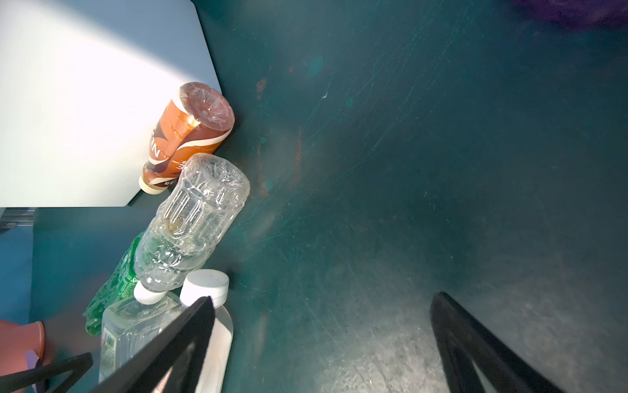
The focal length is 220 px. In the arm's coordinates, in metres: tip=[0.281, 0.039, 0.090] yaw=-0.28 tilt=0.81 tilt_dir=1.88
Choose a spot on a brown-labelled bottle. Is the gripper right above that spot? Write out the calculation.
Brown-labelled bottle: pixel (183, 136)
Spot straight below the gripper: (366, 272)
Error right in the picture ≈ -0.154 m
Error up in the picture ≈ 0.110 m
Picture right, in the arm's axes = (cos(yaw), sin(yaw)) = (cos(-0.28), sin(-0.28)) = (0.961, -0.276)
Picture up, in the arm's axes = (-sin(yaw), cos(yaw)) = (0.276, 0.961)
Move = error right × picture right + error up × picture up = -0.154 × (0.961, -0.276) + 0.110 × (0.276, 0.961) = (-0.118, 0.148) m
New position = tip + move = (0.281, 0.039) + (-0.118, 0.148) = (0.163, 0.187) m
Length of the move = √((-0.118)² + 0.148²) = 0.189 m
Lined up (within 0.02 m)? 0.189 ≥ 0.02, so no
